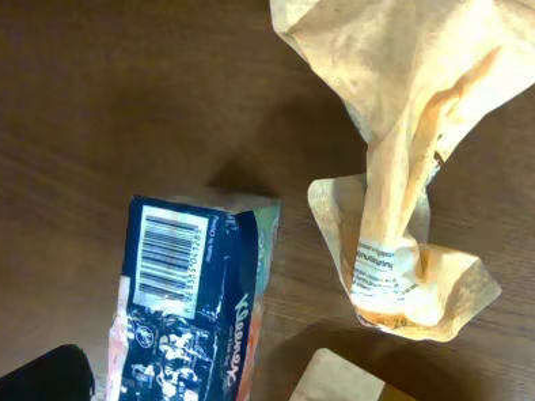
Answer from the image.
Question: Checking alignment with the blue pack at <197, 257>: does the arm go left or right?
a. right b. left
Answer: b

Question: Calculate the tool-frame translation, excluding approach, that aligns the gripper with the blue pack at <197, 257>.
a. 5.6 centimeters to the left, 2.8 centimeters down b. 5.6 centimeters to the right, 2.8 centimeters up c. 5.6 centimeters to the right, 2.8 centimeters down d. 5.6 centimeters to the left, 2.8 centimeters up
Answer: a

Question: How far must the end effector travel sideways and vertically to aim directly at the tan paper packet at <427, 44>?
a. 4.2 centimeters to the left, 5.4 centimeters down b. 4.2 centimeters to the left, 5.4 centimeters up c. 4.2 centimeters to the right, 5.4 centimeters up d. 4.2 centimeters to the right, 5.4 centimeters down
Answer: c

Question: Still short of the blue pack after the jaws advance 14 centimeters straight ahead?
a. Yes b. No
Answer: b

